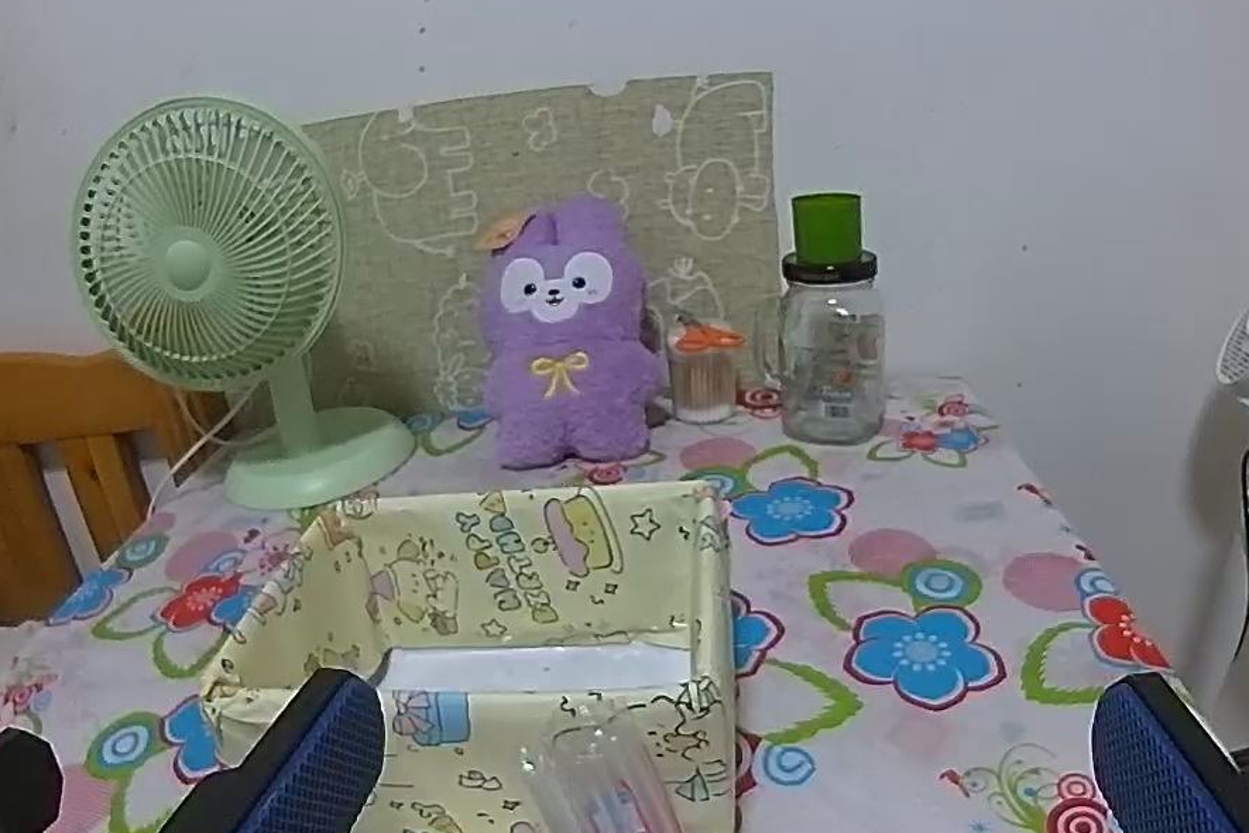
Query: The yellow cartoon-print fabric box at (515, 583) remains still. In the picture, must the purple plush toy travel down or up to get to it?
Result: Down
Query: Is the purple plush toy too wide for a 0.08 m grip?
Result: Yes
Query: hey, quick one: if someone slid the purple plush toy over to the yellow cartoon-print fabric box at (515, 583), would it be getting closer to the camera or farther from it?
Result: Closer
